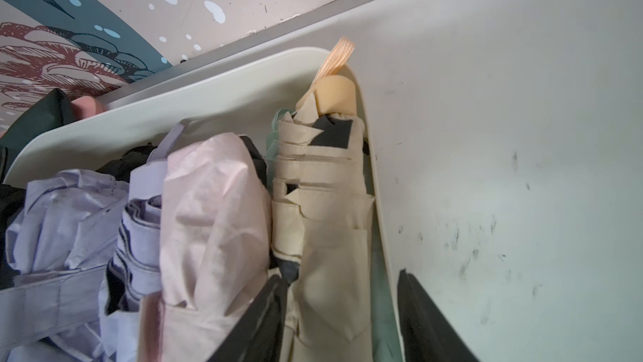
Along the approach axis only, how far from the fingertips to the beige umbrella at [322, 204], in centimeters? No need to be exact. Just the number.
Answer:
2
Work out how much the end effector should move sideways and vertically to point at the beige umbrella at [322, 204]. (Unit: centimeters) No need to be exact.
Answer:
left by 1; up by 2
